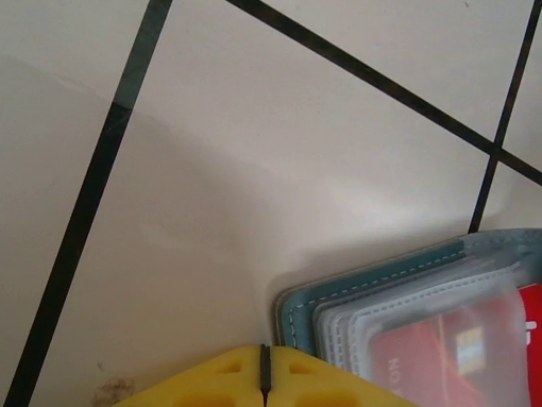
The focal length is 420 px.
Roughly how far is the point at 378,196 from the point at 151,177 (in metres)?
0.056

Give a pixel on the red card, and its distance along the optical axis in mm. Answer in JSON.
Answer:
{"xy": [437, 367], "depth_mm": 98}

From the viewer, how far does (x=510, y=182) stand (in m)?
0.128

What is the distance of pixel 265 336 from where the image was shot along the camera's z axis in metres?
0.094

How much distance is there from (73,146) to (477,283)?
95mm

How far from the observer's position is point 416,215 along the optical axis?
11.2 cm

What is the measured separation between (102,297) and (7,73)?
0.140 feet

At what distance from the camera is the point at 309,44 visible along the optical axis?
96mm

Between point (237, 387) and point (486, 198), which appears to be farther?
point (486, 198)

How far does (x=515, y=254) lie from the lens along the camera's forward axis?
113 mm

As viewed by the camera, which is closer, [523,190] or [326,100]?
[326,100]

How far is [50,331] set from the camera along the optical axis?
7.5 cm

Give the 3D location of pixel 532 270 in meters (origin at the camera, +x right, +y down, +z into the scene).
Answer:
(0.071, 0.018, 0.114)

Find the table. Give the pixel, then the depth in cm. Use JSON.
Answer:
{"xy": [240, 117], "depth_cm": 8.9}

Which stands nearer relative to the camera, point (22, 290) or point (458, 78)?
point (22, 290)

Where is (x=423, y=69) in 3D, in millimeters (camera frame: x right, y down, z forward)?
(39, -35, 111)

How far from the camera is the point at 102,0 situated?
76 millimetres

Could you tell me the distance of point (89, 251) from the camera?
77mm

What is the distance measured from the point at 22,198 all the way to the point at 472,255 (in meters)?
0.104
